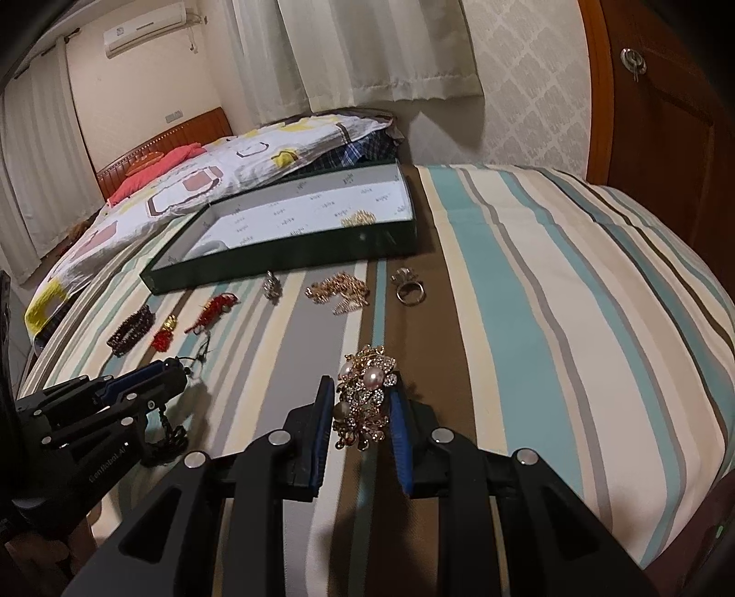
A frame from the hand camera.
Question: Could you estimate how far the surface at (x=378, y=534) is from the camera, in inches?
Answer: ~3.8in.

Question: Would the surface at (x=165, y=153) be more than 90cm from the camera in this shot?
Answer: Yes.

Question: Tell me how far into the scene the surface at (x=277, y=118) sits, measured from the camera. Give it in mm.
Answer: ~1223mm.

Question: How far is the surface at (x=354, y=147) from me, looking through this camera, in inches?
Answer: ~32.7in.

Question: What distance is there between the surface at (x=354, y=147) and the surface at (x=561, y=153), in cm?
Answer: ~66.0cm.

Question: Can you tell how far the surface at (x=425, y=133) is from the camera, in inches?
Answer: ~33.4in.

